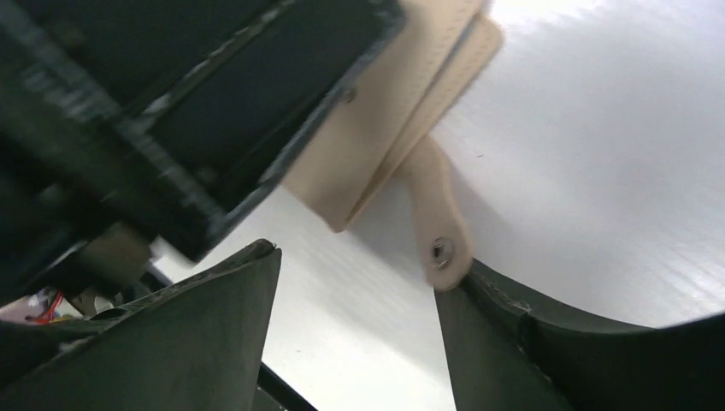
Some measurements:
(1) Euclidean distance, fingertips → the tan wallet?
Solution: The gap between the jaw tips and the tan wallet is about 4.2cm.
